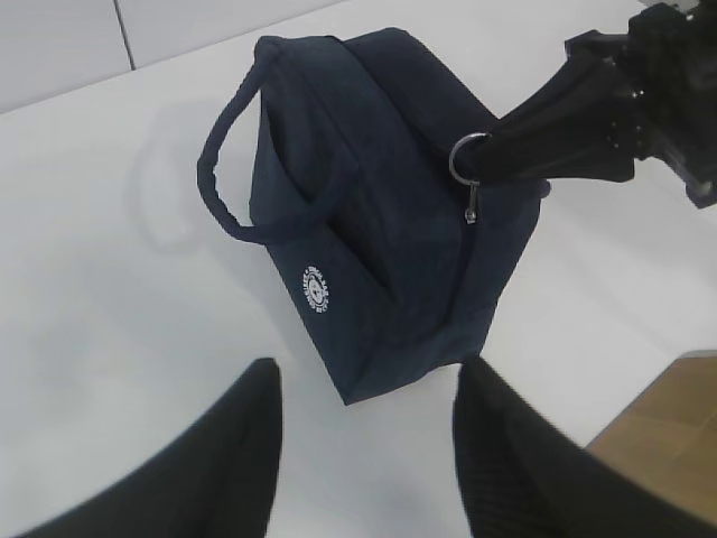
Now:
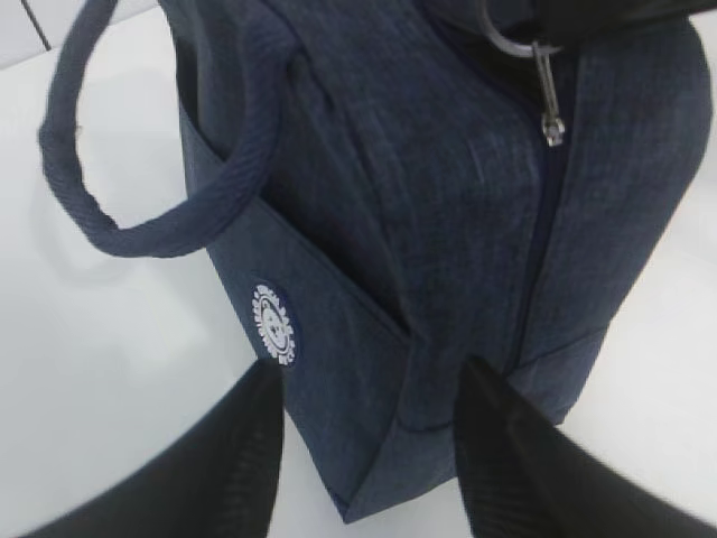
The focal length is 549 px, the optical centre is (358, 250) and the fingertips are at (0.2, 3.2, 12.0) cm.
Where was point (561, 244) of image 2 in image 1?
[473, 266]
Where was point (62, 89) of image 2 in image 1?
[213, 139]
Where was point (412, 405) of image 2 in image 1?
[392, 334]
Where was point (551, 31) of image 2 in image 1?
[479, 176]
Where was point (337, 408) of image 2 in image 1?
[349, 337]
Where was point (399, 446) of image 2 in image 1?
[383, 356]
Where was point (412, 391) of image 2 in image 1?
[393, 328]
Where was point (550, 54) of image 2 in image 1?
[477, 185]
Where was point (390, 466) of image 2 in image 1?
[376, 368]
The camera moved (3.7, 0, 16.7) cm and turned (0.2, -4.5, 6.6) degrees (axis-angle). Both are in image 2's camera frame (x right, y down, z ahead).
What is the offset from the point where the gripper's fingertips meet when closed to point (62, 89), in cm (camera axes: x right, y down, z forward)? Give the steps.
In image 1: (213, 139)
Lens distortion: small
With the camera's turn undone = (213, 139) rotated by (-0.2, 4.5, -6.6) degrees = (247, 158)
Parallax in x = 247 − 62 = 185 px
Pixels from centre = 247 − 358 = -111 px
Depth = (focal length × move right − pixels from centre × move ahead) / parallax = (549 × 3.7 − (-111) × 16.7) / 185 = (2031.3 − (-1853.7)) / 185 = 3885 / 185 = 21.0 cm
Right of the camera = (x − centre x) × depth / focal length = (62 − 358) × 21.0 / 549 = -11.3 cm
Down from the camera = (y − centre y) × depth / focal length = (89 − 250) × 21.0 / 549 = -6.2 cm
From the fingertips = (right, down, depth) − fingertips = (-11.3, -6.2, 21.0) − (0.2, 3.2, 12.0) = (-11.5, -9.4, 9.0) cm
Between the fingers? no
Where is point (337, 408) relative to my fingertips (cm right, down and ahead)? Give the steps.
In image 1: (349, 337)
Lens distortion: small
With the camera's turn undone = (349, 337) rotated by (-0.2, 4.5, -6.6) degrees = (402, 337)
Parallax in y = 337 − 408 = -71 px
Pixels from centre = 337 − 250 = 87 px
Depth = (focal length × move down − pixels from centre × move ahead) / parallax = (549 × 0 − 87 × 16.7) / (-71) = (0 − 1452.9) / (-71) = -1452.9 / (-71) = 20.5 cm
Right of the camera = (x − centre x) × depth / focal length = (337 − 358) × 20.5 / 549 = -0.8 cm
Down from the camera = (y − centre y) × depth / focal length = (408 − 250) × 20.5 / 549 = 5.9 cm
From the fingertips = (right, down, depth) − fingertips = (-0.8, 5.9, 20.5) − (0.2, 3.2, 12.0) = (-1.0, 2.7, 8.5) cm
Between the fingers? no
